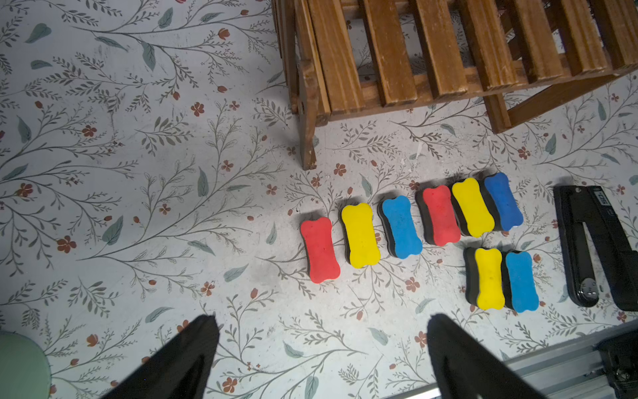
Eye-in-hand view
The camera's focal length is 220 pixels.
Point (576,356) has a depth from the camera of 30 centimeters.
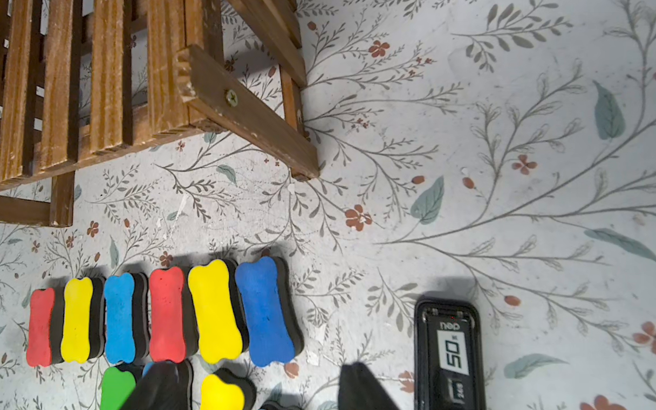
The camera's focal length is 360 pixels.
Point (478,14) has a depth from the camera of 28 centimeters.
